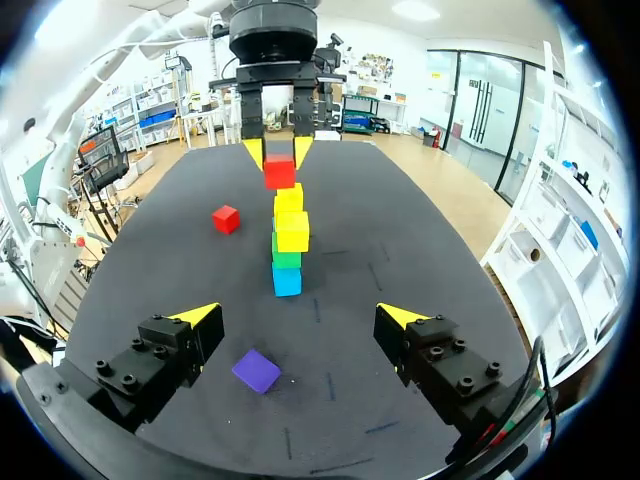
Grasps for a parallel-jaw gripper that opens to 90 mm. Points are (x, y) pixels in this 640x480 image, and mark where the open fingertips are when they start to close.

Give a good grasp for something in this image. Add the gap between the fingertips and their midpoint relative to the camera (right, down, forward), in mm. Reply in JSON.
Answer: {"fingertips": [[211, 230], [244, 217]], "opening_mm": 59, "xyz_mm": [-128, -16, 328]}

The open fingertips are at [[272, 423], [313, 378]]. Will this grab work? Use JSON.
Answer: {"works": false, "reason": "misses"}

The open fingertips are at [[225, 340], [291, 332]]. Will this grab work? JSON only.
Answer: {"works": false, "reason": "misses"}

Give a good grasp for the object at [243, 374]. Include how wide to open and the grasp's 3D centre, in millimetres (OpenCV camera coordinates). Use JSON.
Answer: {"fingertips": [[239, 357], [284, 392]], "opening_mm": 56, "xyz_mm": [-44, 133, 162]}

